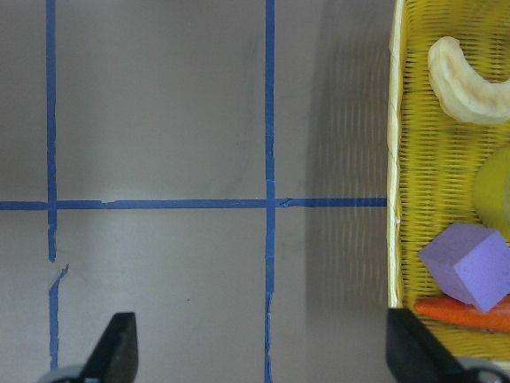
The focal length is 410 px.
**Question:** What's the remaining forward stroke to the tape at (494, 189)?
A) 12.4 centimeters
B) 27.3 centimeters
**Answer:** B

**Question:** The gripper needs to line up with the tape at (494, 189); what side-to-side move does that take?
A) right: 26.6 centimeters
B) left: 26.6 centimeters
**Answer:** A

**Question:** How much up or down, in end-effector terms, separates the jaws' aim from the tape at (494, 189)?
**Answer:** up: 0.8 centimeters

